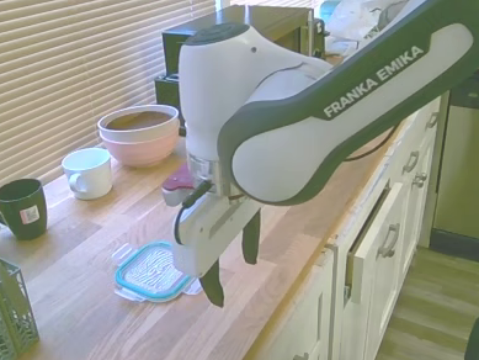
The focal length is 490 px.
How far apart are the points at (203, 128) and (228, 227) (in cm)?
13.2
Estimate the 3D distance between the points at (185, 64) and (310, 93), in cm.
16.3
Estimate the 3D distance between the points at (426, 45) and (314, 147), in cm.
11.0
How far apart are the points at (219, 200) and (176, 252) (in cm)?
7.5
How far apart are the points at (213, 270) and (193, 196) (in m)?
0.115
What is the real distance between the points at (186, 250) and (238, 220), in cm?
8.9
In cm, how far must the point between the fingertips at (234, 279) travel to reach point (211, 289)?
5.8
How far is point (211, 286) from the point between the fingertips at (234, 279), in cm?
6.2
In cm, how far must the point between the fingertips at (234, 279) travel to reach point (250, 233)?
6.7
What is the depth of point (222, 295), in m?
0.621
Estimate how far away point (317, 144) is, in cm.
38.8
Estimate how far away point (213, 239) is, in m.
0.550
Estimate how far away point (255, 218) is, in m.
0.658
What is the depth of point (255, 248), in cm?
68.2
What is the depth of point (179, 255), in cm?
54.2
